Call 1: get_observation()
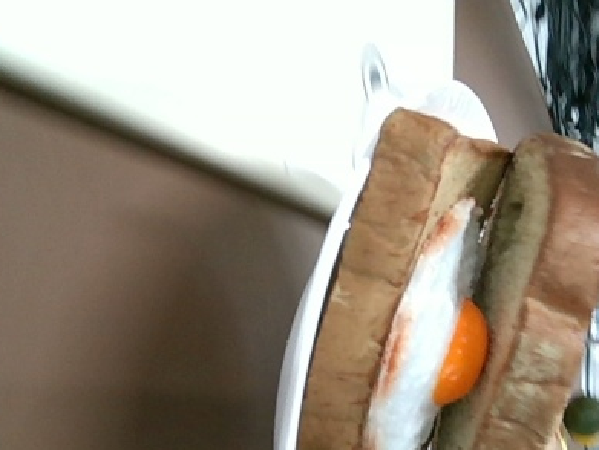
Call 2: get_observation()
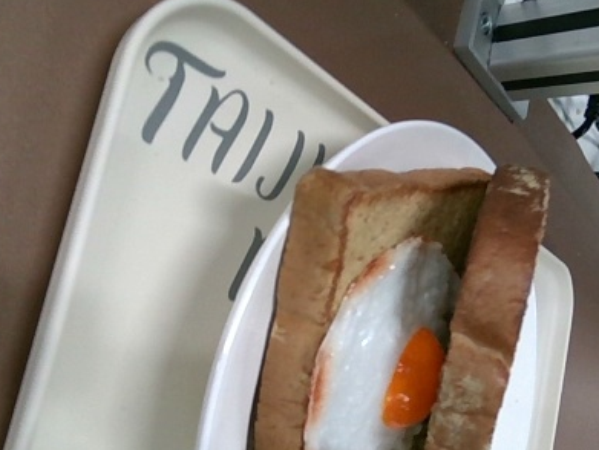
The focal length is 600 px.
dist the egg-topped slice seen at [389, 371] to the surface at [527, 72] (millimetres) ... 203
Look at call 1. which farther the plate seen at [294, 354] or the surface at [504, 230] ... surface at [504, 230]
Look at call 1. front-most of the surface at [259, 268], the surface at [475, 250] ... surface at [475, 250]
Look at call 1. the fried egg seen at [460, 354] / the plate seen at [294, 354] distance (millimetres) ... 51
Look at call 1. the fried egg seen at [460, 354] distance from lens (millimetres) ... 166
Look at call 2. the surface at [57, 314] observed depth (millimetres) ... 147
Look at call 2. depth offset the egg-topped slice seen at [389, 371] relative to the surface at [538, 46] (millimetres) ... -121
